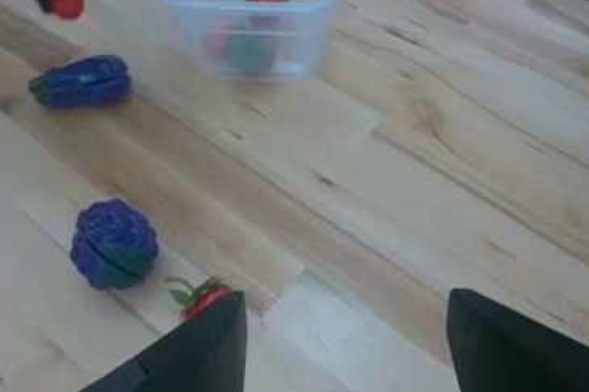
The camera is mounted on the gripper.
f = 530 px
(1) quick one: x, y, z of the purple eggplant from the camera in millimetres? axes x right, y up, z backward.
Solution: [-155, 99, -382]
